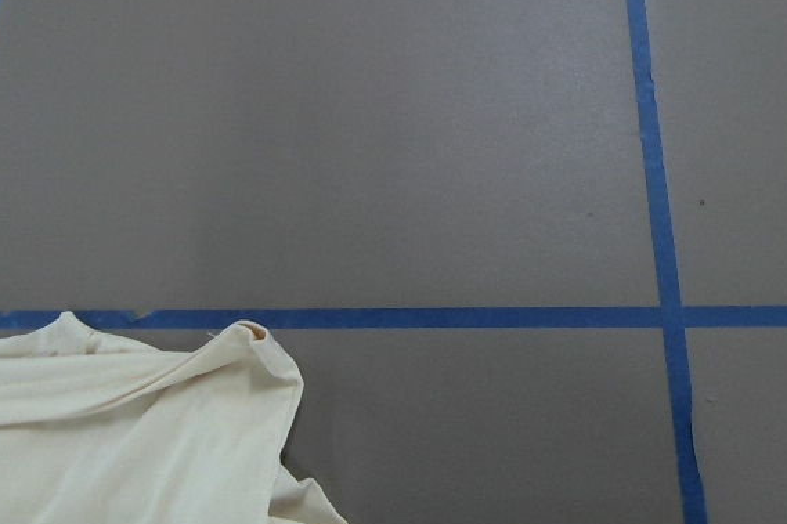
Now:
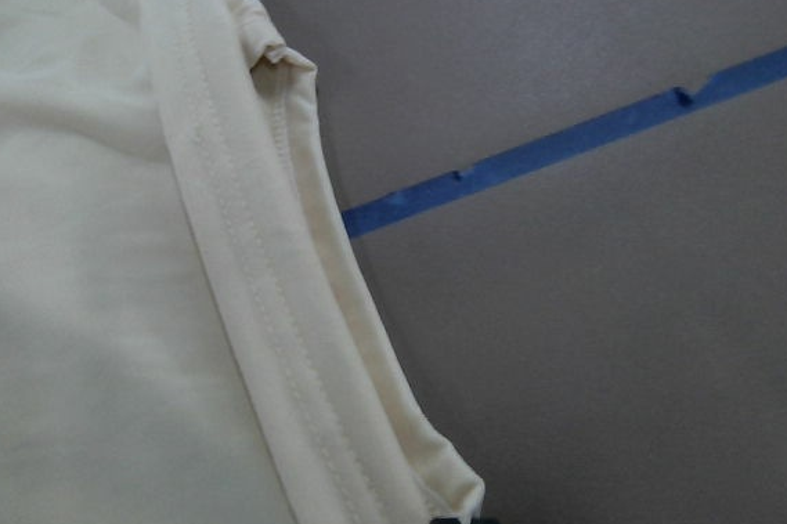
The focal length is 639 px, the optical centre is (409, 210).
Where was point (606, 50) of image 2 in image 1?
[118, 267]
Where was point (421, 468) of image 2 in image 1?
out of view
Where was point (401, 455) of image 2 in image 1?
out of view
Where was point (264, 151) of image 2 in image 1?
out of view
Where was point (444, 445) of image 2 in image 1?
out of view
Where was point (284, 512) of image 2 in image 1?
out of view
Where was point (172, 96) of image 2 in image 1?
out of view
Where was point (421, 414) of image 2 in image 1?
out of view
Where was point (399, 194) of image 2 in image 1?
out of view
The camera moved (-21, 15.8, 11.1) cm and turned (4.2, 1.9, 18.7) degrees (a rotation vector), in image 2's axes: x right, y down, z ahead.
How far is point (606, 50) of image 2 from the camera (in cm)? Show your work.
Match in image 1: (118, 267)
Lens distortion: small
Without the rotation = (118, 267) rotated by (-4.2, -1.9, -18.7) degrees = (130, 412)
Shift in x = 130 - 606 = -476 px
Pixels from centre = 130 - 409 = -279 px
Depth = (focal length * move right - pixels from centre * move ahead) / shift = (639 * (-21) - (-279) * 11.1) / (-476) = (-13419 - (-3096.9)) / (-476) = -10322.1 / (-476) = 21.7 cm
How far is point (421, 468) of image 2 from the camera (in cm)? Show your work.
Match in image 1: out of view, so can't triangulate
Depth ~ 17.1 cm
